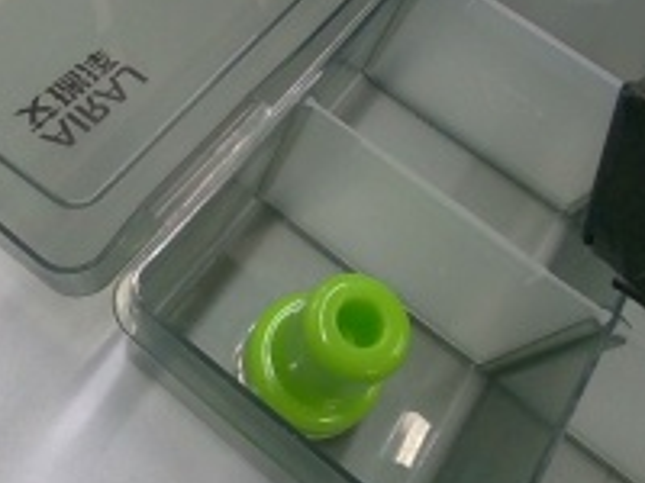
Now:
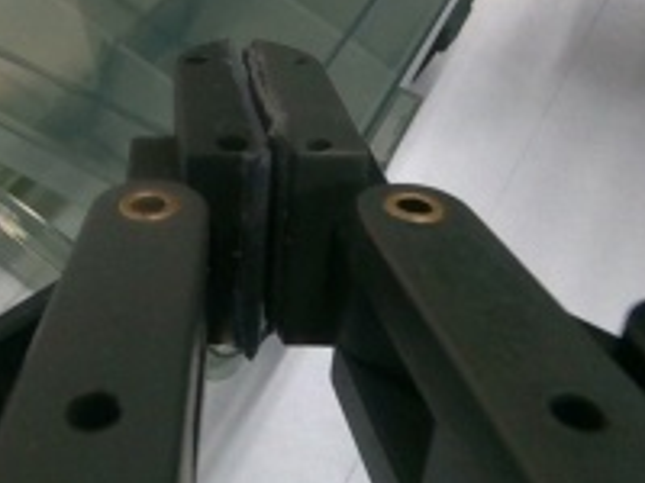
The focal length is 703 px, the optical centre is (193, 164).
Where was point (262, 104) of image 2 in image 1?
moved
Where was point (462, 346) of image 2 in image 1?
on the gripper
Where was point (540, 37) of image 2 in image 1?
out of view
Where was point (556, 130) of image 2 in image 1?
out of view
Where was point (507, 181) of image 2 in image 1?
out of view
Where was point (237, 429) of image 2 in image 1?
out of view
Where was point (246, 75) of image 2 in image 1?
moved
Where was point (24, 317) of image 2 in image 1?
on the gripper
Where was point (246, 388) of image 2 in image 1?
out of view
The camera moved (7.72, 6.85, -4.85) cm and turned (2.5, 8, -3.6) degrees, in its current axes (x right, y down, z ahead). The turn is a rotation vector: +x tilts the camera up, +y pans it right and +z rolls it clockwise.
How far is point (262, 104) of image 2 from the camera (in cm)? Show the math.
In image 1: it moved, so can't triangulate
Depth ≈ 10.1 cm
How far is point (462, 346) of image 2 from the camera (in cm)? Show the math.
In image 1: it moves with the camera, so can't triangulate
Depth ≈ 6.0 cm
